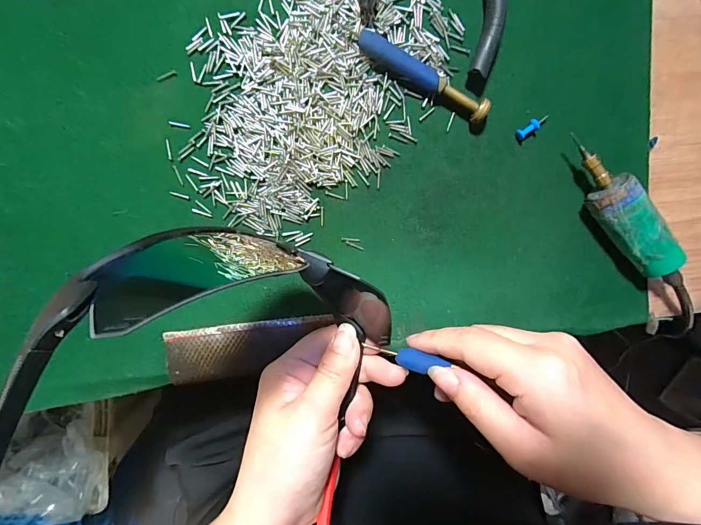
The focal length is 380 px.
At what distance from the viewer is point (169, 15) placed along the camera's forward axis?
0.22 meters

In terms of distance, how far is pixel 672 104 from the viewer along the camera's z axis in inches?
9.80

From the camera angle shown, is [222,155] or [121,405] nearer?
[222,155]

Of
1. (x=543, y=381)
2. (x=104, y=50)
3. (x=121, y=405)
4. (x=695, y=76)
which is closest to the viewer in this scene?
(x=543, y=381)

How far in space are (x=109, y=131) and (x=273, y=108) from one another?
0.10 metres

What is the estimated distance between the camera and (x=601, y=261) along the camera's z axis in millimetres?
255

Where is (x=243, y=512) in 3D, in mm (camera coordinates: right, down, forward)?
(-53, 124, 189)

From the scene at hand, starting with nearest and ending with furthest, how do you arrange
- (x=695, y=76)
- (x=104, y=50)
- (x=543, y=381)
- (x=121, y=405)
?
(x=543, y=381), (x=104, y=50), (x=695, y=76), (x=121, y=405)

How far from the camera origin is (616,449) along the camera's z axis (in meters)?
0.16

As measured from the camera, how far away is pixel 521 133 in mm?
239

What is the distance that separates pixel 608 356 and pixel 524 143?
1190 millimetres

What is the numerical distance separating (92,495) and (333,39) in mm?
886

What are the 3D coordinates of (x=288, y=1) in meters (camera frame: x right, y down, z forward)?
(-0.036, -0.153, 0.223)

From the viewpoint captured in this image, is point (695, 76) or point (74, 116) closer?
point (74, 116)

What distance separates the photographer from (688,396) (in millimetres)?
1079

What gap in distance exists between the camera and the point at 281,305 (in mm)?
245

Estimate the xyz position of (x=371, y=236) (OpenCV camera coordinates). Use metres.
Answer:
(0.014, -0.017, 0.244)

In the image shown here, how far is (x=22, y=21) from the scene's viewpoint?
21.6cm

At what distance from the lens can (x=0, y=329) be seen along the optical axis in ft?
0.76

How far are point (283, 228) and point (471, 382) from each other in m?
0.14

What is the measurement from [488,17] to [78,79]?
242mm

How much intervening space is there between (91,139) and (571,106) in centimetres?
29.5

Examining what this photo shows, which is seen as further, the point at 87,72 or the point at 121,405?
the point at 121,405
